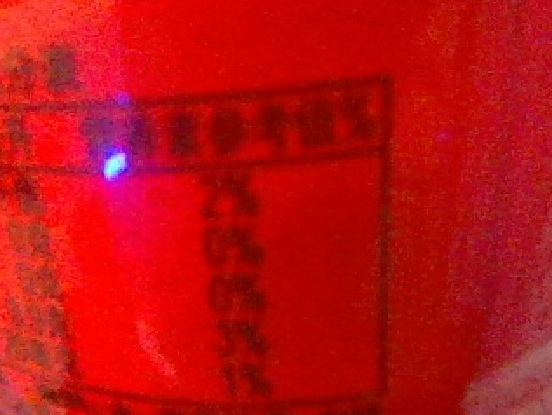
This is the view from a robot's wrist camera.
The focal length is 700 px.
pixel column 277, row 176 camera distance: 5 cm.
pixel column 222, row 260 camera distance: 5 cm.
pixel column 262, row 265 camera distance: 5 cm.
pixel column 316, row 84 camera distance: 5 cm.
